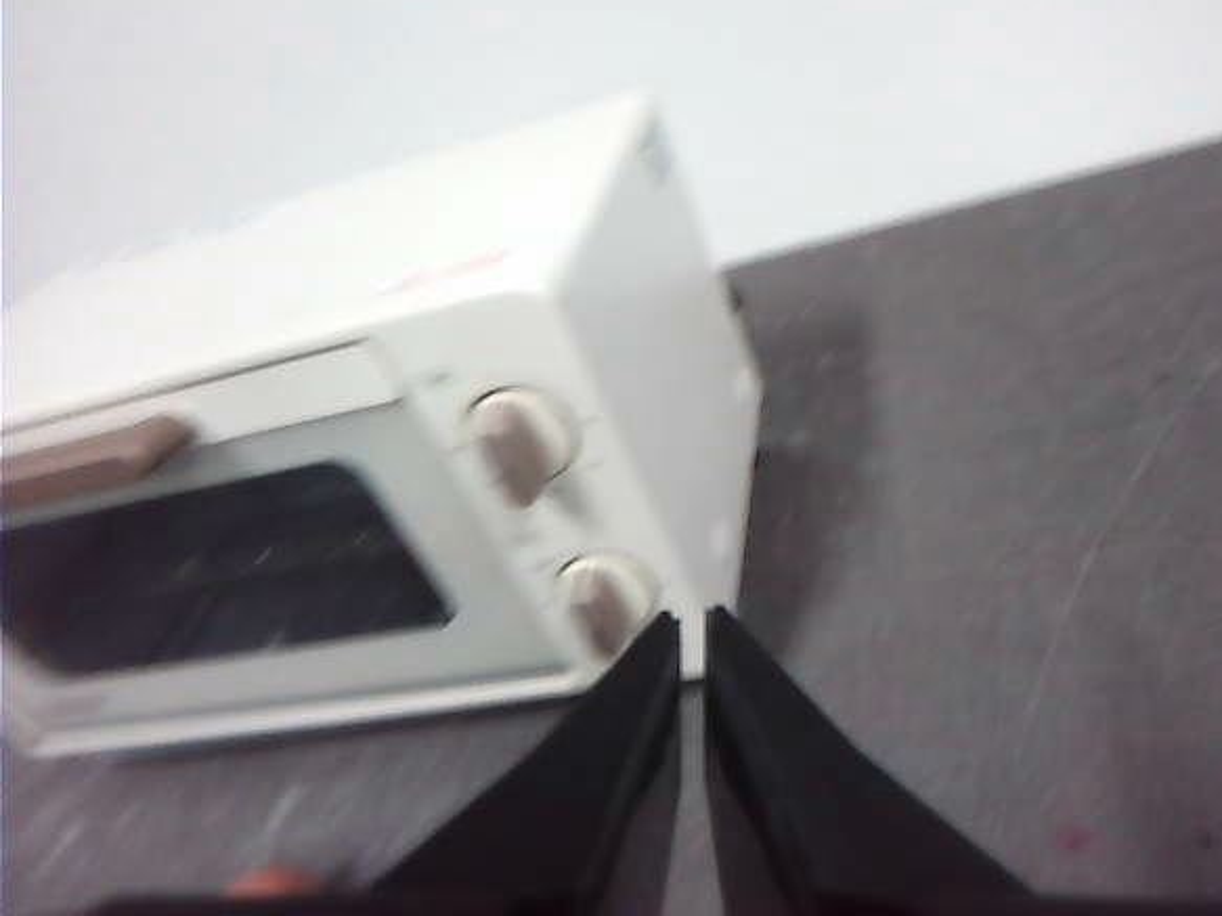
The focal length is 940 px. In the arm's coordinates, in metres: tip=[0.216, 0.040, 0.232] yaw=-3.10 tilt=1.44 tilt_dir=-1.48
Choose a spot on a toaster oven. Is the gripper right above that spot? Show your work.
Toaster oven: pixel (374, 449)
Going straight down, the gripper lands: below the image
Gap right in the image ≈ -0.130 m
Gap up in the image ≈ 0.186 m
Image right, in the arm's axes = (cos(yaw), sin(yaw)) = (cos(-3.10), sin(-3.10)) = (-0.999, -0.042)
Image up, in the arm's axes = (-sin(yaw), cos(yaw)) = (0.042, -0.999)
Move = gap right × image right + gap up × image up = -0.130 × (-0.999, -0.042) + 0.186 × (0.042, -0.999) = (0.138, -0.180) m
Goal = tip + move = (0.216, 0.040) + (0.138, -0.180) = (0.354, -0.140) m
Distance to move = √(0.138² + (-0.180)²) = 0.227 m
Lined up (within 0.02 m)? 0.227 ≥ 0.02, so no
